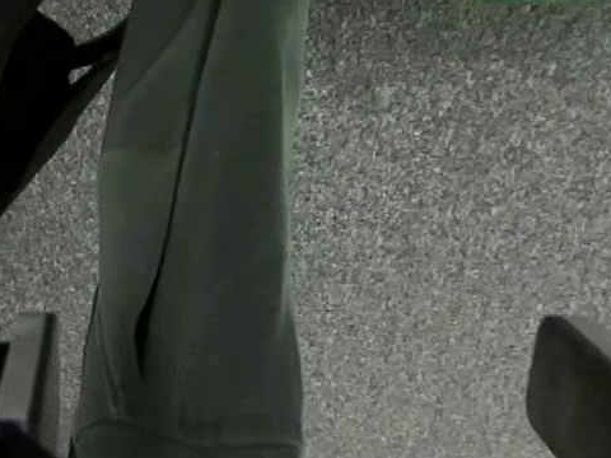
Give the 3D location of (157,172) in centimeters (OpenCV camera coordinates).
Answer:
(-7.2, -2.8, 41.6)

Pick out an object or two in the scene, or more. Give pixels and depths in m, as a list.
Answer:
- hoodie (213, 204): 0.404 m

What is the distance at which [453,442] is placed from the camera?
2.202 metres

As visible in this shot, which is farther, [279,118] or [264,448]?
[279,118]

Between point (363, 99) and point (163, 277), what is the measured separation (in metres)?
1.213

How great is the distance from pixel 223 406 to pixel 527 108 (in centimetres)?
132.3

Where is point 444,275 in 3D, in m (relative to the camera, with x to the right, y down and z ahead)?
(0.268, 0.094, 1.841)

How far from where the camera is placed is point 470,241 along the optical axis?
1.780 m

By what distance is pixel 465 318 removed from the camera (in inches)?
75.84

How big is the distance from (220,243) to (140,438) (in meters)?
0.102

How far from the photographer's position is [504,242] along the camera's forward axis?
5.863 ft

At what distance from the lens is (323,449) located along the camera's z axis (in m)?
2.225

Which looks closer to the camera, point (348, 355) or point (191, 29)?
point (191, 29)

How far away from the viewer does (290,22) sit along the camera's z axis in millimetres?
567

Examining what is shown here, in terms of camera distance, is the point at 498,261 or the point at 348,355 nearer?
the point at 498,261

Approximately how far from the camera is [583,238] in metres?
1.783

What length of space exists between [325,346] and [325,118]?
600 mm

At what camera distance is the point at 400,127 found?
1.603m
